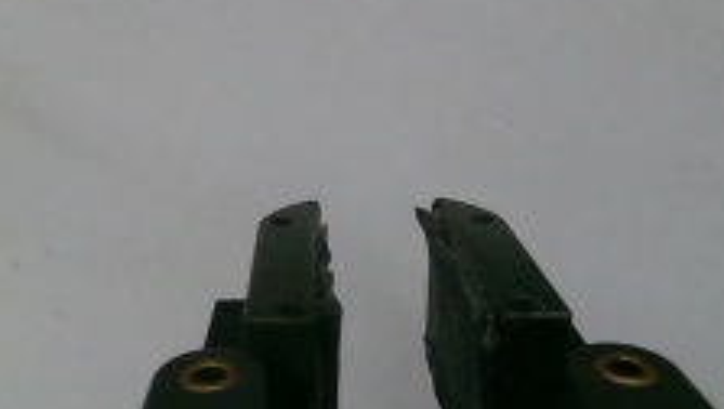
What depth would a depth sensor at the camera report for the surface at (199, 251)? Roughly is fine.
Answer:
19cm.
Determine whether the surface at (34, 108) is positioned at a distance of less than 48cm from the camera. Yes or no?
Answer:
Yes.
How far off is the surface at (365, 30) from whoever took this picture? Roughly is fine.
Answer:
24cm.
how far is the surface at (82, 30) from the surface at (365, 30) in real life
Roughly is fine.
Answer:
10cm.
